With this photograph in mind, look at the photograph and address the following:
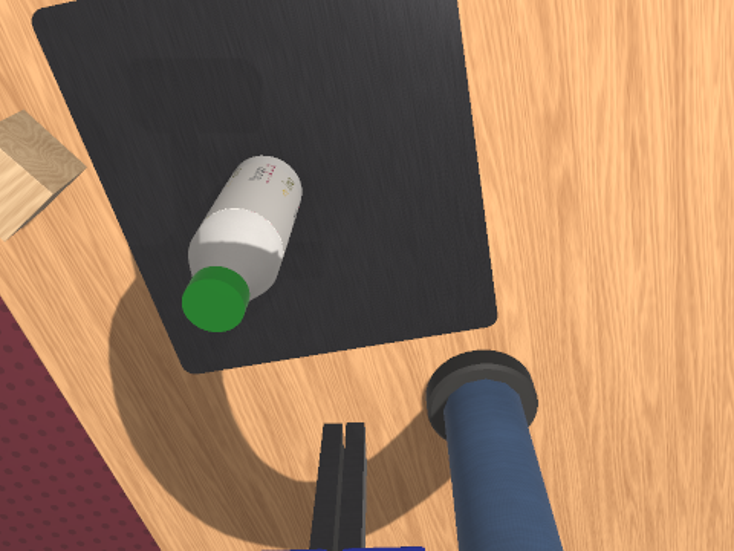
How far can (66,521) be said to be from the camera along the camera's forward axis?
5.121 feet

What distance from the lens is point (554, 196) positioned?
43.4cm

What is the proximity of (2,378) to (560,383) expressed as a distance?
4.119 ft

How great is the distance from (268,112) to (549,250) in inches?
8.71

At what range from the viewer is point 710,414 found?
20.68 inches

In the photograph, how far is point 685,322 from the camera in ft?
1.578

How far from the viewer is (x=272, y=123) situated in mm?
413

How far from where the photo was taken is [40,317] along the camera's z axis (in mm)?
495

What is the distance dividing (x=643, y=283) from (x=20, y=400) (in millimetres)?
1344

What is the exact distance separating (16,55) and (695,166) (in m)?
0.448

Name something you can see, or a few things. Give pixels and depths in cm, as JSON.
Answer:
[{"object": "block", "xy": [9, 173], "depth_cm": 38.3}, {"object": "bottle", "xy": [240, 242], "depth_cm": 32.3}]

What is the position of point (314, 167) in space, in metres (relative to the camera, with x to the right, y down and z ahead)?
(-0.036, -0.073, 0.427)

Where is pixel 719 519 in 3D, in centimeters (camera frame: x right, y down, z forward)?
(33.9, 23.4, 58.8)

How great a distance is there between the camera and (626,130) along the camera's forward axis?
0.410 meters

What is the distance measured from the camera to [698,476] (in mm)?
561
